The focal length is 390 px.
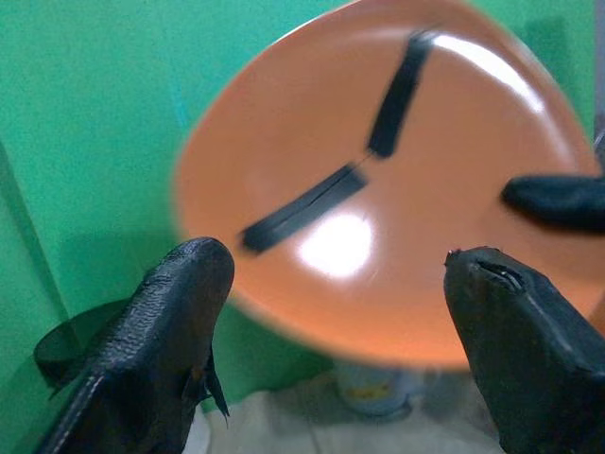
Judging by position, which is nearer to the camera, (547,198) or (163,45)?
(547,198)

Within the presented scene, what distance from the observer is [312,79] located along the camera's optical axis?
0.242m

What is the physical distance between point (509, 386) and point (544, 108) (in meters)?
0.213

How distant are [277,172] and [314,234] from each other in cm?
4.5

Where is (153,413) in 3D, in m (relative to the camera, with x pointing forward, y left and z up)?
(0.062, 0.025, -0.030)

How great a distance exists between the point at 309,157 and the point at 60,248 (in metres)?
0.304

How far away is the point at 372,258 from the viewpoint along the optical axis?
0.218m

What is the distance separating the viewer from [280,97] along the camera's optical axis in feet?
0.791

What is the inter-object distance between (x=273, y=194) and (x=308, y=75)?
79 millimetres

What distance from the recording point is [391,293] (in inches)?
8.14

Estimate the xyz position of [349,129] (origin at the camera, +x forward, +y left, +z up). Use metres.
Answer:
(0.241, -0.027, 0.061)

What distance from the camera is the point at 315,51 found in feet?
0.792

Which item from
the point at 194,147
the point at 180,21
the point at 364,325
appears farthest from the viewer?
the point at 180,21

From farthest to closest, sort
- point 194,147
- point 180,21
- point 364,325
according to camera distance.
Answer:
point 180,21 → point 194,147 → point 364,325

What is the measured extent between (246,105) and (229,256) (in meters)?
0.157

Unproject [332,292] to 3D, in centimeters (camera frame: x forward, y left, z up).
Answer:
(20.9, -1.4, -3.6)

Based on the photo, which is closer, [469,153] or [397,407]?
[469,153]

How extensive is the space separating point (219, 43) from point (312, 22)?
0.166 meters

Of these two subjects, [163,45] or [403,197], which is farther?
[163,45]

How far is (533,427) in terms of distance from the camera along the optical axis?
66 millimetres

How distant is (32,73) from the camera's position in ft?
1.146

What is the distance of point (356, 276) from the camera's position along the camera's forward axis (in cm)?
21.4

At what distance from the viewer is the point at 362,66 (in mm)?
244
